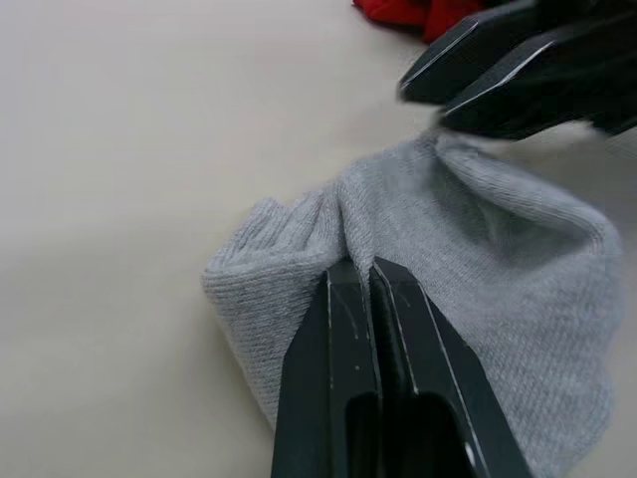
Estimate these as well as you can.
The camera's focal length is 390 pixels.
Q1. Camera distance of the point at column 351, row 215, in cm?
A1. Somewhere near 9.6 centimeters.

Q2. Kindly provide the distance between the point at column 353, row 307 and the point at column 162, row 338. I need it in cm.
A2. Estimated: 5.1 centimeters.

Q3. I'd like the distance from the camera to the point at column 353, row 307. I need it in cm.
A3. 7.0 centimeters, roughly.

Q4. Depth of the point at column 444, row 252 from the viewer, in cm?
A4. About 11.0 centimeters from the camera.

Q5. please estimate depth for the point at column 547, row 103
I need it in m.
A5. The camera is 0.116 meters from the point at column 547, row 103.

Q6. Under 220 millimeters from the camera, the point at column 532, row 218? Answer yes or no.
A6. yes

